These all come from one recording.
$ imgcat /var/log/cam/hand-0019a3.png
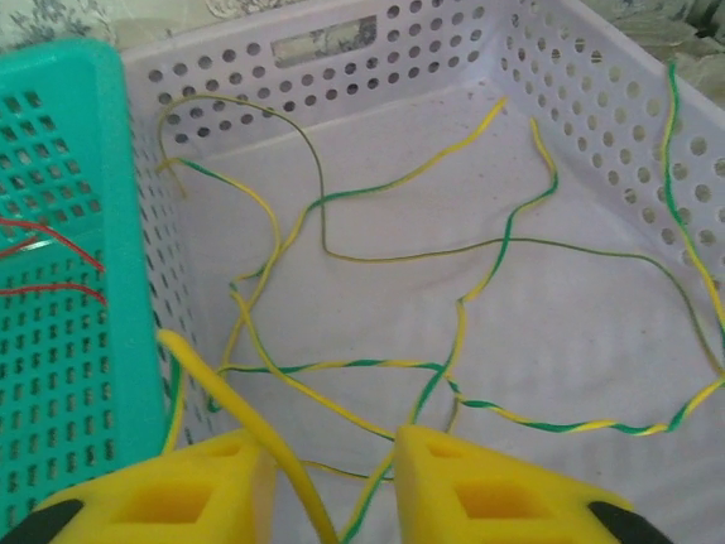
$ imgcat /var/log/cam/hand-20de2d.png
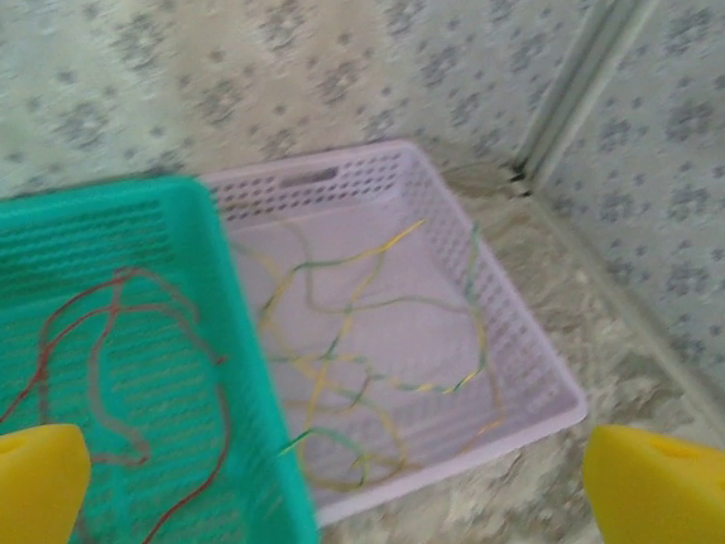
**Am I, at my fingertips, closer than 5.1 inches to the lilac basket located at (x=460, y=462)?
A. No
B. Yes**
A

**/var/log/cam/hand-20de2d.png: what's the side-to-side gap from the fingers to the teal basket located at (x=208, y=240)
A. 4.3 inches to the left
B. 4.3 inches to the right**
A

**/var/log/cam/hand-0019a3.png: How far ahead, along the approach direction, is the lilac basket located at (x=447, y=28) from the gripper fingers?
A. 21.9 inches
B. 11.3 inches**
B

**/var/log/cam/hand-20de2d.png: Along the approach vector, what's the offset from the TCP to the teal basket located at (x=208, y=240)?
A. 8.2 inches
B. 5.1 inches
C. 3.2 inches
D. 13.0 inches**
D

